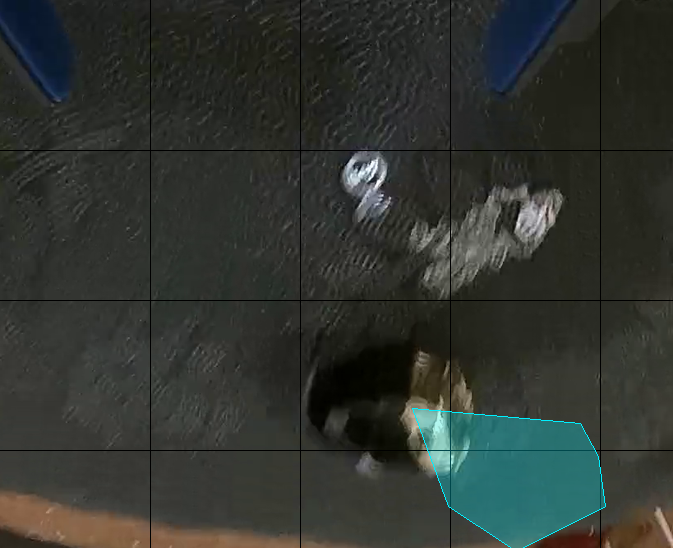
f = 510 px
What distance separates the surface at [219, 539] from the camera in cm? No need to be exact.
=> 115
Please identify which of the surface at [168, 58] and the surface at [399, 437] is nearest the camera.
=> surface at [168, 58]
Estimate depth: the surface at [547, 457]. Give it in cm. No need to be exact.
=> 28
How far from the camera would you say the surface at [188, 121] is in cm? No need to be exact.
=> 16
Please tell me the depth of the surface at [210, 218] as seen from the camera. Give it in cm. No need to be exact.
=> 18
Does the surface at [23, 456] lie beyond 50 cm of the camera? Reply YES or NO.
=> NO
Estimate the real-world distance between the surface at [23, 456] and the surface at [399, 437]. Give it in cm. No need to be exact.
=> 23
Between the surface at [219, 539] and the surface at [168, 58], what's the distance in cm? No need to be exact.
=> 128
